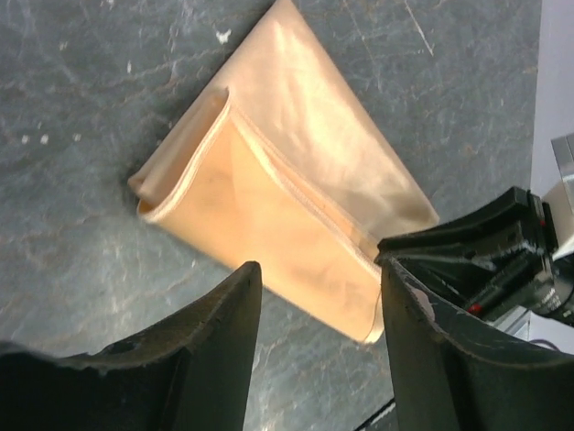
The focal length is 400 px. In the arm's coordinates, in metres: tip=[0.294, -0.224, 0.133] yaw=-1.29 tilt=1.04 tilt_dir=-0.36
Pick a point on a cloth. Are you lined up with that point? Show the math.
Cloth: at (274, 181)
Spot straight below the gripper: (187, 237)
Gap right in the picture ≈ 0.068 m
Gap up in the picture ≈ 0.029 m
Picture right, in the arm's axes = (cos(yaw), sin(yaw)) = (cos(-1.29), sin(-1.29)) = (0.277, -0.961)
Picture up, in the arm's axes = (-sin(yaw), cos(yaw)) = (0.961, 0.277)
Move = gap right * picture right + gap up * picture up = 0.068 * (0.277, -0.961) + 0.029 * (0.961, 0.277) = (0.047, -0.057) m
Goal = tip + move = (0.294, -0.224) + (0.047, -0.057) = (0.341, -0.281) m
Length of the move = sqrt(0.047^2 + (-0.057)^2) = 0.074 m
Lined up (within 0.02 m)? 0.074 >= 0.02, so no
